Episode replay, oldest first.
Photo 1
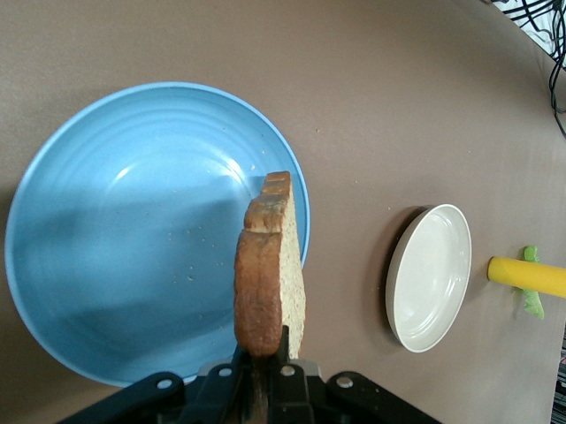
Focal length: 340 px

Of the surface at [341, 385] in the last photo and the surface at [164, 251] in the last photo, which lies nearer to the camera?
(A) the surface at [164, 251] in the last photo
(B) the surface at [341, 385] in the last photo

(B) the surface at [341, 385] in the last photo

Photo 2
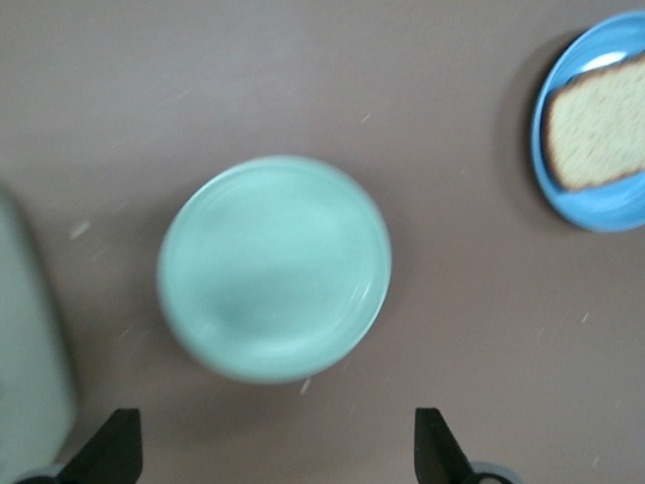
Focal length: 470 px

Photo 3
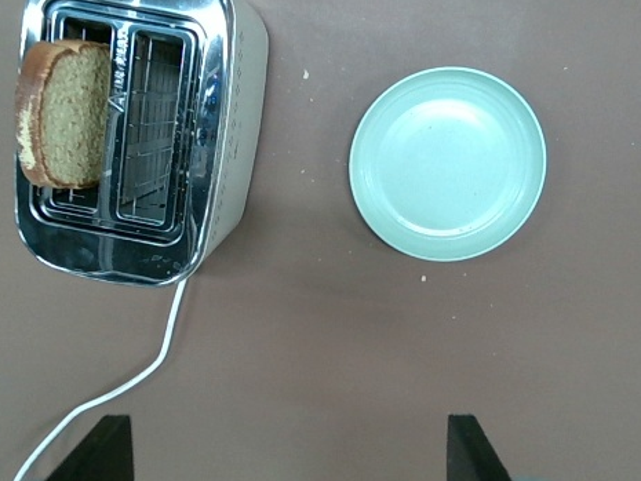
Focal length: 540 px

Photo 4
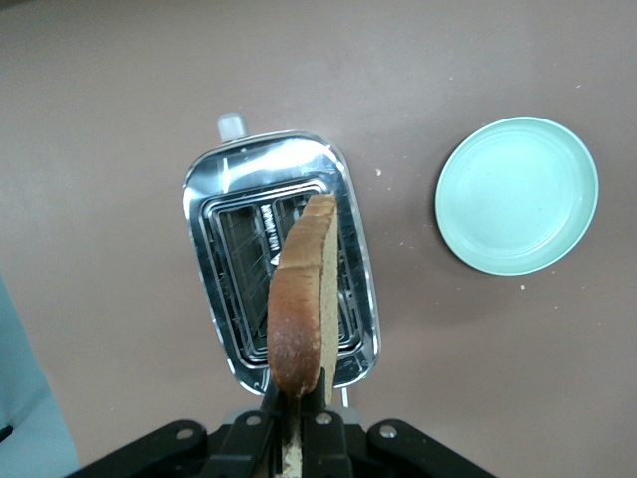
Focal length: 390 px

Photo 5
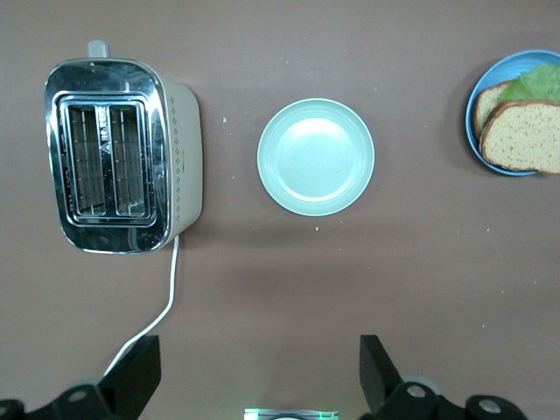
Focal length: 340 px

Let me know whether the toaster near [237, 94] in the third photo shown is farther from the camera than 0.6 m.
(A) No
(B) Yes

(A) No

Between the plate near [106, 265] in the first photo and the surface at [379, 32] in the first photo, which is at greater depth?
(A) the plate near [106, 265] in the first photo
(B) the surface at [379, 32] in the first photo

(B) the surface at [379, 32] in the first photo

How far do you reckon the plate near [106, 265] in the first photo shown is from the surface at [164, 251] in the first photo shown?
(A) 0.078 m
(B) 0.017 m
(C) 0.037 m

(C) 0.037 m

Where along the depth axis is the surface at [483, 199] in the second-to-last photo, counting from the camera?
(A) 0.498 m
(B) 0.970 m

(A) 0.498 m

